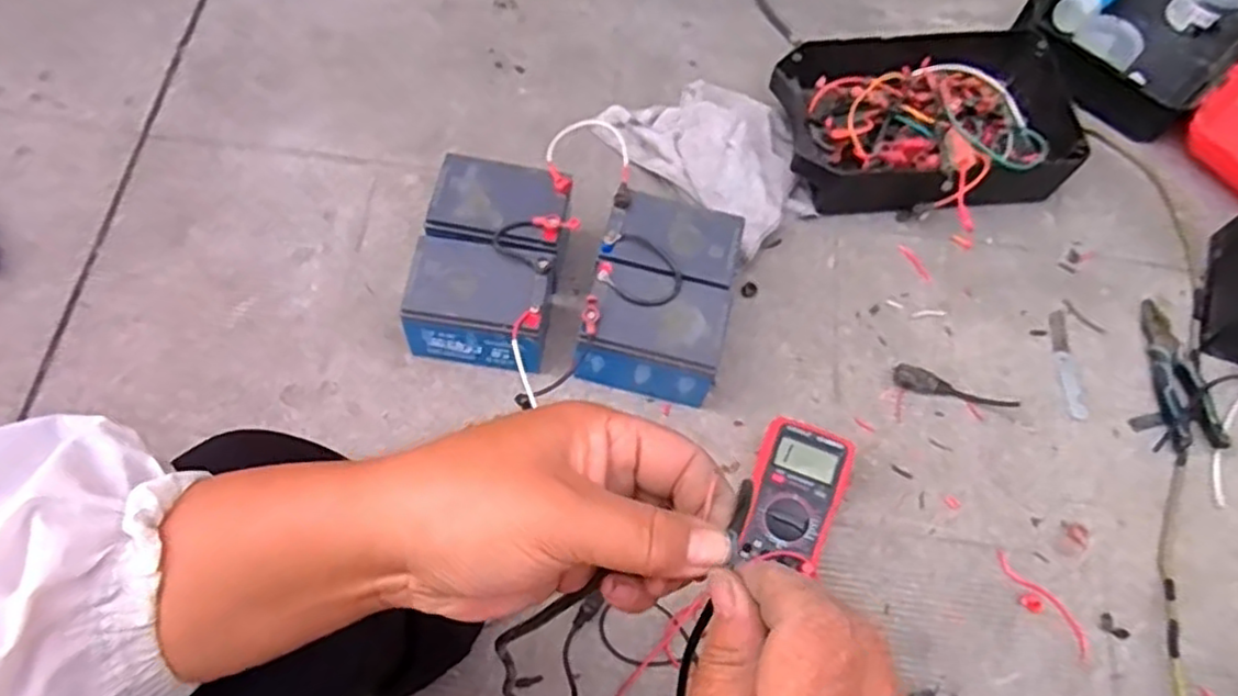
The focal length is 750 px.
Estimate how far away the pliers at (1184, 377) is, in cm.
88.3
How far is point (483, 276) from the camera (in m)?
0.807
